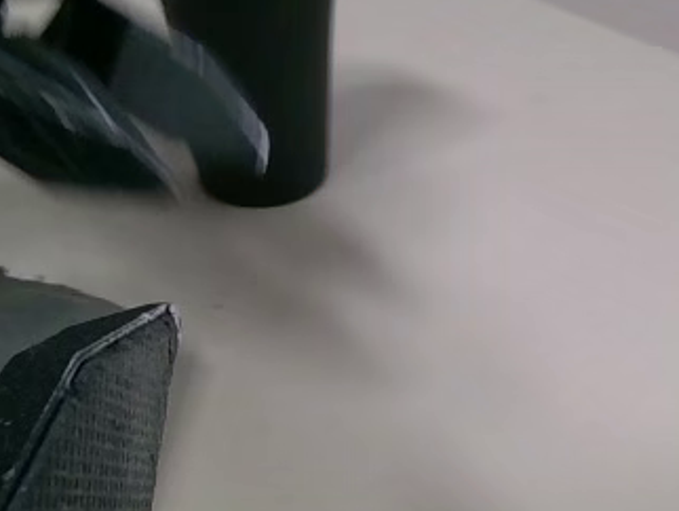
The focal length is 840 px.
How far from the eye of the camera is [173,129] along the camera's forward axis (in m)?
0.240

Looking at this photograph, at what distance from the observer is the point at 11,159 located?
0.688 ft

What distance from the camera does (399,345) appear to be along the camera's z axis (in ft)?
0.928

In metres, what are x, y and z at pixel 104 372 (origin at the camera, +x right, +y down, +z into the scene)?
(-0.022, 0.011, 0.080)

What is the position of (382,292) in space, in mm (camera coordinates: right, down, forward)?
(17, 14, 312)

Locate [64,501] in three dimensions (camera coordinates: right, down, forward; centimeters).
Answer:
(-2.2, 2.0, 6.8)

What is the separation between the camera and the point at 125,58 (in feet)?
0.780

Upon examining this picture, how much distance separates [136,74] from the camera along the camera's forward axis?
9.37 inches

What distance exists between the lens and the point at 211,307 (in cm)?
30.8

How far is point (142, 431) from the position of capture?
89 mm

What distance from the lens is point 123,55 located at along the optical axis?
23.8cm

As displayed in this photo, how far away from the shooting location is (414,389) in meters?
0.262
